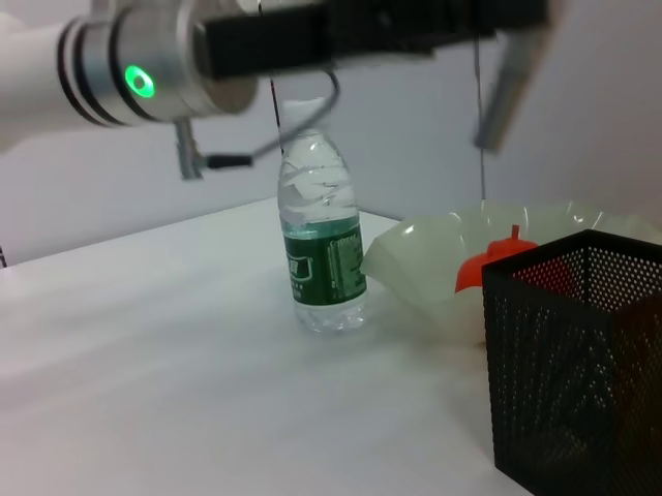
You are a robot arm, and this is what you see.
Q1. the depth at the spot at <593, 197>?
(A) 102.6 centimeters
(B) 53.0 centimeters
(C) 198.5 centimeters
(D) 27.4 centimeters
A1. (B) 53.0 centimeters

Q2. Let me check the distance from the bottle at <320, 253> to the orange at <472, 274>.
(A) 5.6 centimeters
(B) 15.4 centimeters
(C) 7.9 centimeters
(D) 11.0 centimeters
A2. (D) 11.0 centimeters

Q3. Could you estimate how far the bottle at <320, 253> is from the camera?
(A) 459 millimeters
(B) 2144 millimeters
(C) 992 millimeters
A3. (A) 459 millimeters

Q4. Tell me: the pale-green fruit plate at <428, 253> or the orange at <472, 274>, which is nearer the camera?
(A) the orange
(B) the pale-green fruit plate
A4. (A) the orange

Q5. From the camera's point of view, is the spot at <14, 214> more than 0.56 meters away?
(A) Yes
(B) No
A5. (A) Yes

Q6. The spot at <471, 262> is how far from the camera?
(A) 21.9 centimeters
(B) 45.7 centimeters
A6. (B) 45.7 centimeters

